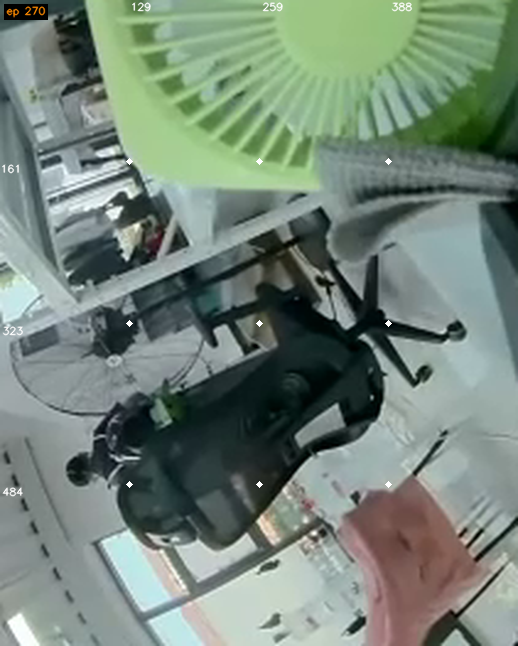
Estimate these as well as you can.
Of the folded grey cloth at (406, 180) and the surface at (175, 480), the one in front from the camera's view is the folded grey cloth at (406, 180).
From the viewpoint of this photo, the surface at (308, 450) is 4ft away.
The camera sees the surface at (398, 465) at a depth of 8ft.
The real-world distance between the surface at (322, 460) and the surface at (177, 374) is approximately 5ft.
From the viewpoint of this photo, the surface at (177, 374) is 13ft away.
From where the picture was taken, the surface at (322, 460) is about 11ft away.
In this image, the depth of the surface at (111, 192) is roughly 15ft.
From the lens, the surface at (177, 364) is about 13ft away.
